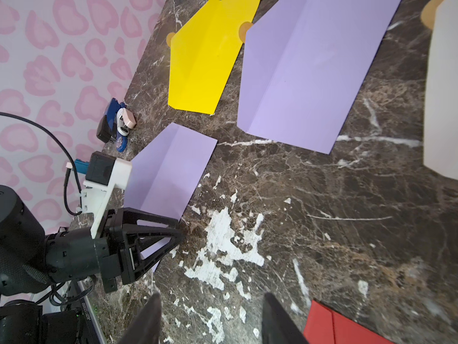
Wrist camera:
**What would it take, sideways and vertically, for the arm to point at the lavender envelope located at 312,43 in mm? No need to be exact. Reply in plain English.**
Needs 127 millimetres right and 122 millimetres up to point at the lavender envelope located at 312,43.

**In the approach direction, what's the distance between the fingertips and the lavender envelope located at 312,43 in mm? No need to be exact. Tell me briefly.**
Roughly 249 millimetres.

